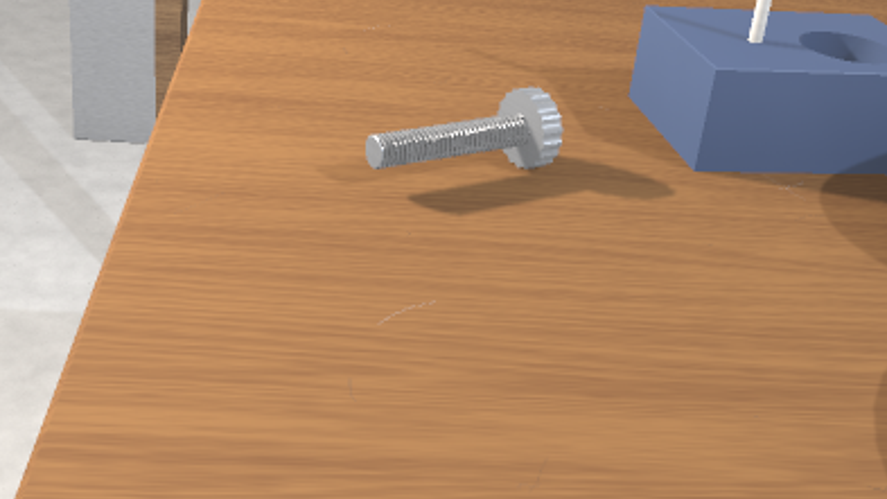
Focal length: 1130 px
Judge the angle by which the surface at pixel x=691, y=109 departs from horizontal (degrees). 90°
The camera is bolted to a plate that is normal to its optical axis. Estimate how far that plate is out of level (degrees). 61°
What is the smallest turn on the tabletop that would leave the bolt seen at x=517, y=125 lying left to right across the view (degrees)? 32°
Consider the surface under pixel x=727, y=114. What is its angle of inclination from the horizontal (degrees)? 90°
